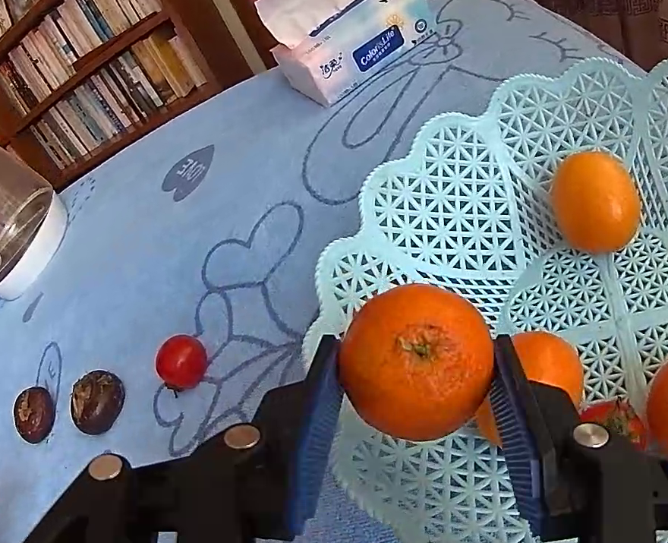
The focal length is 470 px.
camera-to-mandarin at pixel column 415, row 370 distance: 9.9 cm
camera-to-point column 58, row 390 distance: 30.6 cm
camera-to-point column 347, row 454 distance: 13.2 cm
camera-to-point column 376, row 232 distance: 19.1 cm
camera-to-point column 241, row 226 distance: 31.2 cm
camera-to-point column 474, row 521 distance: 12.0 cm
